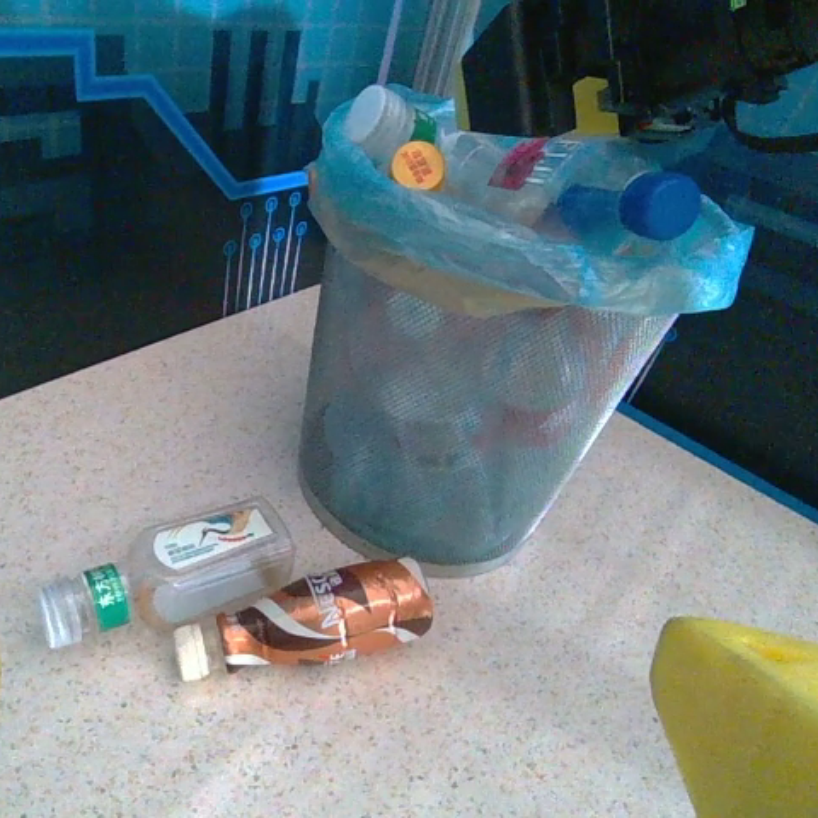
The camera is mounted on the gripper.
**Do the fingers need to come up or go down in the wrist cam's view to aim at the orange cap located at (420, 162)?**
Shift up.

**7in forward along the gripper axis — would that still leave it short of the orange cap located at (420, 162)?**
yes

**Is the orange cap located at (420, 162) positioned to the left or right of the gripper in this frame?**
From what I can see, right.

